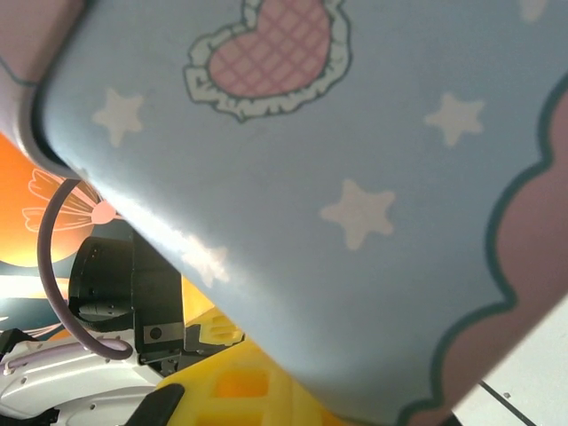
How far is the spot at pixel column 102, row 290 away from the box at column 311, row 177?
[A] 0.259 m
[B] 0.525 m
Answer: A
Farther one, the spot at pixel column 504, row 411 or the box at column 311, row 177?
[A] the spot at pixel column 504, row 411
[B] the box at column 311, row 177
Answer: A
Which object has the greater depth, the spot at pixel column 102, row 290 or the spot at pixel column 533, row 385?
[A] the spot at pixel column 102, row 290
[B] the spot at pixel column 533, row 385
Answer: A
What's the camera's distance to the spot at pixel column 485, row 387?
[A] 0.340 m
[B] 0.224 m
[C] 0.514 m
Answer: B
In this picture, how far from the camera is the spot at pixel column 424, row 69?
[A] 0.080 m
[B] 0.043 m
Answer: B
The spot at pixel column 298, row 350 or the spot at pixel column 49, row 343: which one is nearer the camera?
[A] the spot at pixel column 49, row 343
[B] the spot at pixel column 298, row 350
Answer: B
